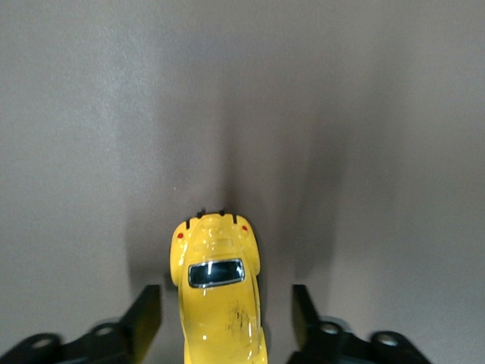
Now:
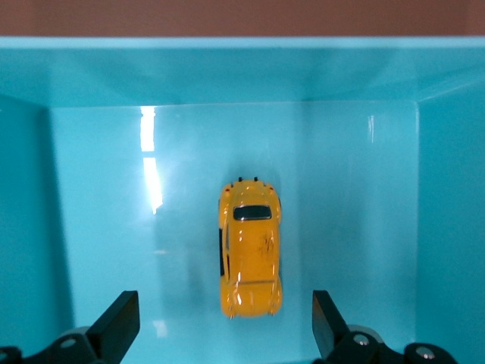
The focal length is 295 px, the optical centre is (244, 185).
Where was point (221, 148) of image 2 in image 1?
out of view
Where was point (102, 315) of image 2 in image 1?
on the gripper
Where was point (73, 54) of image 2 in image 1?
out of view
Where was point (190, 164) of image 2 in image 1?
out of view
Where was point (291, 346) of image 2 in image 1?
out of view
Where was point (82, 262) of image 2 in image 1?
out of view
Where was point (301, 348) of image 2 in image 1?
out of view
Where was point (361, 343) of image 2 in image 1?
on the gripper
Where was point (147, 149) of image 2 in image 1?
out of view
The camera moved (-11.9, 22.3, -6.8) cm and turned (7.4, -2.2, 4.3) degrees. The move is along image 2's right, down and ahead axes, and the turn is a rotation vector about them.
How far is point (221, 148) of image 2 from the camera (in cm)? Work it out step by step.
In image 1: out of view, so can't triangulate
Depth ~ 22.8 cm
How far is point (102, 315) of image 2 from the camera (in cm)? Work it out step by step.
In image 1: it moves with the camera, so can't triangulate
Depth ~ 12.3 cm
